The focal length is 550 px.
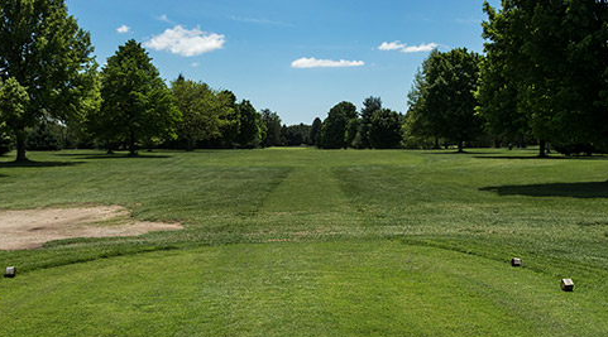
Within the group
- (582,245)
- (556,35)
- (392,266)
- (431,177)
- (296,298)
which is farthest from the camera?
(431,177)

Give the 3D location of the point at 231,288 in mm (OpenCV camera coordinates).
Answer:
(-1014, 1700, 7796)

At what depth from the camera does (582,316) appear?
6.53 meters

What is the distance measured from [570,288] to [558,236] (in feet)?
18.6

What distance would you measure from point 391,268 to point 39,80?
49888 mm

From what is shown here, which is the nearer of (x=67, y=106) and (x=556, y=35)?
(x=556, y=35)

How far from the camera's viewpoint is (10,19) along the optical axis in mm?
50285

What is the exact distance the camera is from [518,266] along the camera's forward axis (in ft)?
30.6

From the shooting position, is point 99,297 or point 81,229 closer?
point 99,297

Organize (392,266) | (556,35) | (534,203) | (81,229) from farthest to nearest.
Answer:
(556,35) > (534,203) > (81,229) > (392,266)

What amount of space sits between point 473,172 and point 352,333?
110 feet

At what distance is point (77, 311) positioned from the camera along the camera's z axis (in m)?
6.87

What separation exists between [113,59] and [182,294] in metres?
73.8

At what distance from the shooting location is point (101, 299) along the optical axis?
24.1 feet

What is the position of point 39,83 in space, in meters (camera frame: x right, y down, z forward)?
(-24.31, -7.79, 50.92)

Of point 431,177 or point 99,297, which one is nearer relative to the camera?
point 99,297

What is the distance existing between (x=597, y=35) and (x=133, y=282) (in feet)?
73.5

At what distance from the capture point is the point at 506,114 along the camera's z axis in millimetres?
55520

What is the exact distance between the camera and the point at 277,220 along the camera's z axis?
54.0 feet

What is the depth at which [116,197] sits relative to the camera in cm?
2390

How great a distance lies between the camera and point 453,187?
2726cm

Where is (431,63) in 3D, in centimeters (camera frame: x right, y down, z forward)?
(1851, -1516, 7904)

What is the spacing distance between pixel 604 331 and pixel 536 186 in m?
22.5
